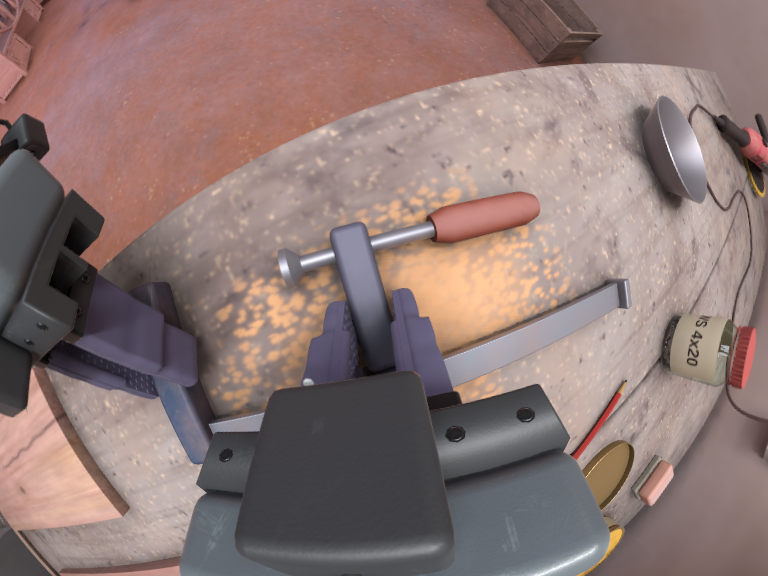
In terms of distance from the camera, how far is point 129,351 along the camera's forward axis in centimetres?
8.9

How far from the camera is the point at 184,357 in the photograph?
0.127m

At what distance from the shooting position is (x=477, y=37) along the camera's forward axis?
97.2 cm

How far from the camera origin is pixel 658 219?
217mm

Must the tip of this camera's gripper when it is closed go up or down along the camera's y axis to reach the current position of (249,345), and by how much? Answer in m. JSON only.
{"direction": "down", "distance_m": 0.019}

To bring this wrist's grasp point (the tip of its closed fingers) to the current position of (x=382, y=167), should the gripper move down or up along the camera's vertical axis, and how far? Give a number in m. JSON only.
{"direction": "up", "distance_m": 0.089}

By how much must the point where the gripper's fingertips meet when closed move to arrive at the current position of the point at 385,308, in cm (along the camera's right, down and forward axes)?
(0.6, -0.5, -0.6)

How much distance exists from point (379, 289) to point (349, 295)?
0.015 m

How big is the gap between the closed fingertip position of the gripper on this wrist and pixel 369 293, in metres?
0.015

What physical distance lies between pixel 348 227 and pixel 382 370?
0.252ft

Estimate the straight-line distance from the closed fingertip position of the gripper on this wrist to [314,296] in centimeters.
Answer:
3.7

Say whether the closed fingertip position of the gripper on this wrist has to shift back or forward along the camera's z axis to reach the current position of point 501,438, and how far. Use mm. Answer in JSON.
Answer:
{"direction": "back", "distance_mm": 100}

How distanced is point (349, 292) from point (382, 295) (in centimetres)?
1.7

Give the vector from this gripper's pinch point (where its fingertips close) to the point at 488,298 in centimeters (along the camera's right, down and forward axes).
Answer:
(7.3, -0.9, 2.6)

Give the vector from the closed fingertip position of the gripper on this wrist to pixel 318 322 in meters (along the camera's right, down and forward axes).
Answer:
(-0.032, 0.004, 0.010)

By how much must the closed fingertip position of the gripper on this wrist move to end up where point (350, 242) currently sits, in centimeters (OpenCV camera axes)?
(-1.1, -3.8, -1.1)

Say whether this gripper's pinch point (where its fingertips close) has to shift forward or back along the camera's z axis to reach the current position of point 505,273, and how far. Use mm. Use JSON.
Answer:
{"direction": "forward", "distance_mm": 27}

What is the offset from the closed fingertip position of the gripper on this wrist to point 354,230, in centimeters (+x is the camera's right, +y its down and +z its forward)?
(-0.9, -4.4, -1.1)

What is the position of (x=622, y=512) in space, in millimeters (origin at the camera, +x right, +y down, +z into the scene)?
(343, 323, 237)

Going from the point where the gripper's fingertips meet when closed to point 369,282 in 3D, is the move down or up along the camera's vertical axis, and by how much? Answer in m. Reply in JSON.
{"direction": "up", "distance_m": 0.018}
